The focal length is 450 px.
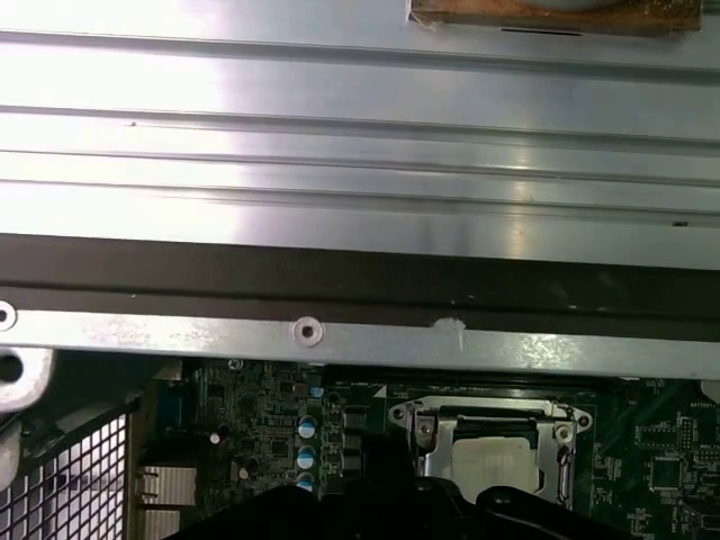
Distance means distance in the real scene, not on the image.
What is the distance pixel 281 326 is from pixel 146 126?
8.66 inches

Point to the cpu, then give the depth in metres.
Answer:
[488, 464], 0.214 metres

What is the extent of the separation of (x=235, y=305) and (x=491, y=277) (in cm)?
4.1

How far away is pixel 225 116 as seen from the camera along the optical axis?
0.245 m

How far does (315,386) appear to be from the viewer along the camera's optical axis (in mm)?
205

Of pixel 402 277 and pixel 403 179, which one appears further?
pixel 403 179

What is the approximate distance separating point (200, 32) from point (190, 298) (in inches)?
8.88

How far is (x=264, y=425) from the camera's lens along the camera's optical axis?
0.724ft

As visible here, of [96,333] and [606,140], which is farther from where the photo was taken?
[606,140]

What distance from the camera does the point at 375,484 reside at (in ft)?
0.359

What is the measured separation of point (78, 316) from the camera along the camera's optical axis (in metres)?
0.072

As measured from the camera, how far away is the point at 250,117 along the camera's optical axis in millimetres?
245

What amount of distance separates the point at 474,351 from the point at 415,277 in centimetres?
1.6

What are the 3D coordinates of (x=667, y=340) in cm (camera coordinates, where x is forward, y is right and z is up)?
(7.3, 5.1, -1.1)

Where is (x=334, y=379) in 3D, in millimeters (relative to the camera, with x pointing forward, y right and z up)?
(214, -11, -50)

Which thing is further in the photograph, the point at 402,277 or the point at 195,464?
the point at 195,464

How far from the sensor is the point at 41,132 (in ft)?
0.791

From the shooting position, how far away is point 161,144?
245mm
